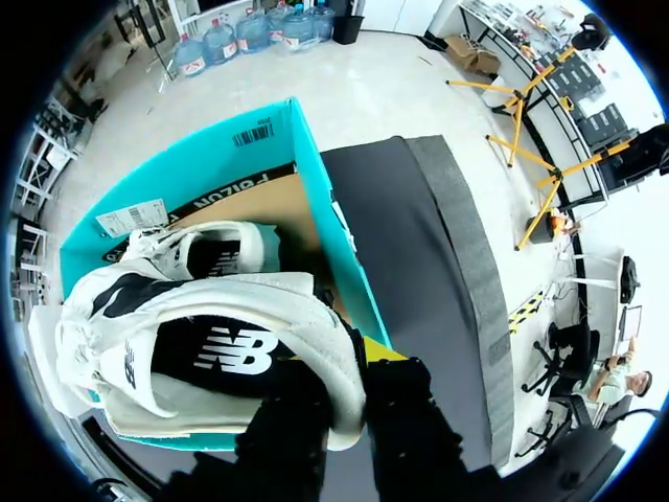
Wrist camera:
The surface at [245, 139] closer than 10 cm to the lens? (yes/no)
No

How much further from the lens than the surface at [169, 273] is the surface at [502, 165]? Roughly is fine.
Roughly 119 cm

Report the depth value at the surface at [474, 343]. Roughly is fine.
Roughly 33 cm

